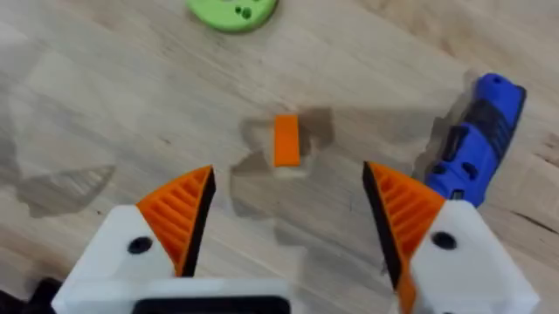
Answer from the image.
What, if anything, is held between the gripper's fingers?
Nothing

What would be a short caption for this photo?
Small colourful items on a wooden surface

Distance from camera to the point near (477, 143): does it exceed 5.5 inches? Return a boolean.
true

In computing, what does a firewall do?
It monitors network traffic and blocks connections that its rules don't allow.

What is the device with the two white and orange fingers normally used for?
It is used for grasping and moving objects.

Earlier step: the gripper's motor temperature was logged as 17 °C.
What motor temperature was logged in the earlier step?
17 °C

